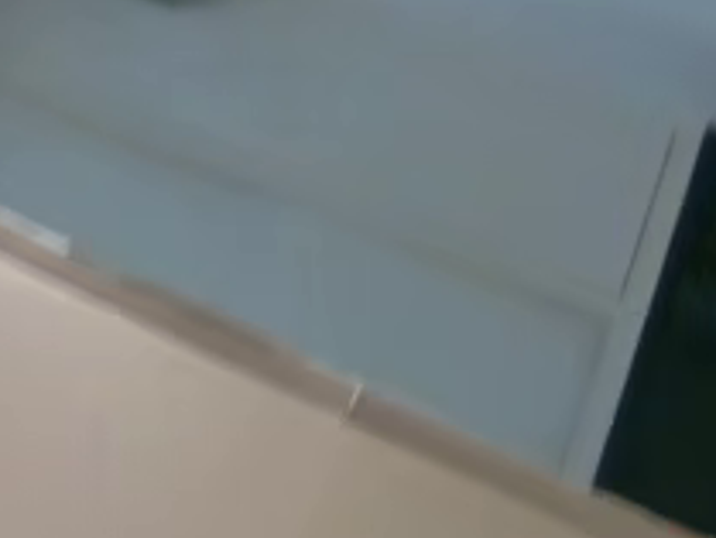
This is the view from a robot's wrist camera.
> What's the range from the camera to the spot at (x=443, y=358)? A rough figure will do. Reply in plain English.
It's about 2.6 meters away.
> What's the range from the camera to the spot at (x=693, y=46)? A rough figure will do. Reply in plain English.
It's about 2.5 meters away.
> What's the range from the camera to the spot at (x=210, y=200)? A rough figure will do. Reply in plain English.
It's about 2.7 meters away.
> What's the range from the camera to the spot at (x=279, y=42)? A rough figure will do. Reply in plain English.
It's about 2.8 meters away.
> What's the range from the camera to the spot at (x=183, y=245)? A rough figure will do. Reply in plain English.
It's about 2.7 meters away.
